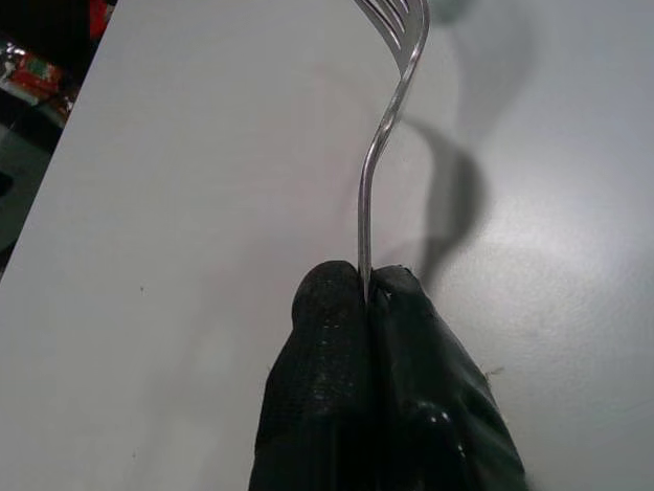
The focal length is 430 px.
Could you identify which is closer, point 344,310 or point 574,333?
point 344,310

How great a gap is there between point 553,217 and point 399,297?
58 mm

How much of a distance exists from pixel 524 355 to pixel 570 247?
2.9cm

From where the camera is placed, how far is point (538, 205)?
11.1 centimetres

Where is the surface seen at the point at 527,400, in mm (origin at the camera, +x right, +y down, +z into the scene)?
(46, 36, 98)

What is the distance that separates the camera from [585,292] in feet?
0.33

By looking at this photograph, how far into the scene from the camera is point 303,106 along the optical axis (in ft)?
0.57

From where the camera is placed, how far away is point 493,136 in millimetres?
123

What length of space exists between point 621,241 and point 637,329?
0.02 meters

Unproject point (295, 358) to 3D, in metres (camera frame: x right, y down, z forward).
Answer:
(-0.005, 0.018, 0.068)

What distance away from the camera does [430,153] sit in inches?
5.21

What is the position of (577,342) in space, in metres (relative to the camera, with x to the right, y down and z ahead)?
(0.057, 0.022, 0.098)

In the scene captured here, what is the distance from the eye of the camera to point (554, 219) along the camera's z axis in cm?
10.9

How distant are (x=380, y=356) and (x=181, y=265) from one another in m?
0.13

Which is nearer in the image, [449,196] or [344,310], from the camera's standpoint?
[344,310]

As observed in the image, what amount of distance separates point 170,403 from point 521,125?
146 millimetres

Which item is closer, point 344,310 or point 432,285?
point 344,310

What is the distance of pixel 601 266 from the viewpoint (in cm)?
10.0

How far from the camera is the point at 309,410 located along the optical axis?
6.0 cm

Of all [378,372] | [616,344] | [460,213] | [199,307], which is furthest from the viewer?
[199,307]

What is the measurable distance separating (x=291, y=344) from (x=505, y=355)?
60 mm

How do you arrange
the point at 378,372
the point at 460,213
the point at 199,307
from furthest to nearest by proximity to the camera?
the point at 199,307 → the point at 460,213 → the point at 378,372

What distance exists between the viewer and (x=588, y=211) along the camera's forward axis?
10.6cm
